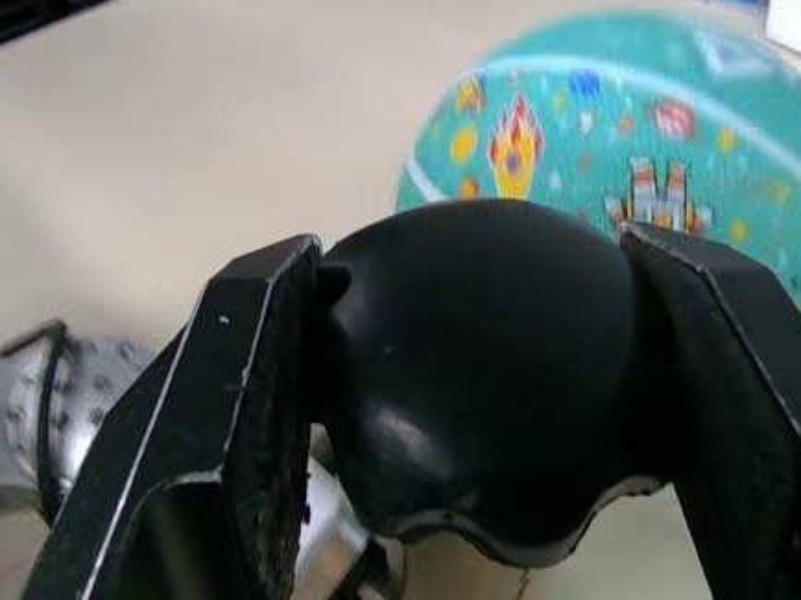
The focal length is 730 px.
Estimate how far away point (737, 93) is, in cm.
23.1
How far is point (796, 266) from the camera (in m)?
0.23
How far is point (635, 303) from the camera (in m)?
0.08
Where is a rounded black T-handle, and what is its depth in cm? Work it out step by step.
Location: (495, 340)
Edges: (319, 372), (658, 391)
Size in pixels = √((658 − 319)² + (391 − 372)²) = 340 px
True size ≈ 3.8 cm
Depth = focal length × true size ÷ size in pixels = 730 × 3.8 ÷ 340 = 8.2 cm
